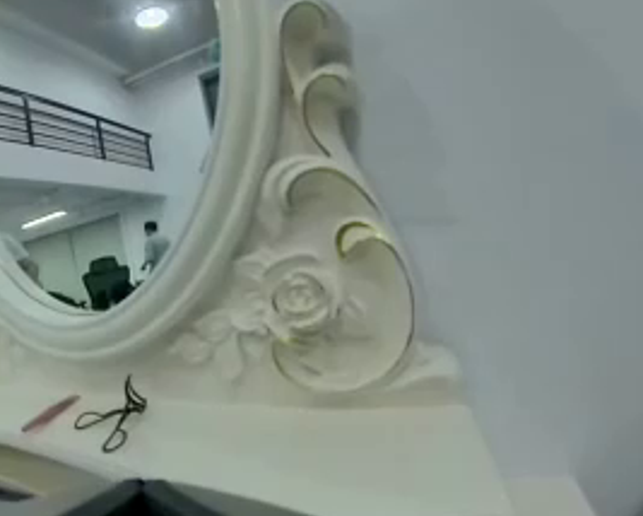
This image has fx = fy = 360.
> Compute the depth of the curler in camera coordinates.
Approx. 267 millimeters
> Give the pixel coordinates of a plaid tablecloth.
Plaid tablecloth not visible
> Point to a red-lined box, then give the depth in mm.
No red-lined box in this image
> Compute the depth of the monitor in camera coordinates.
Not in view
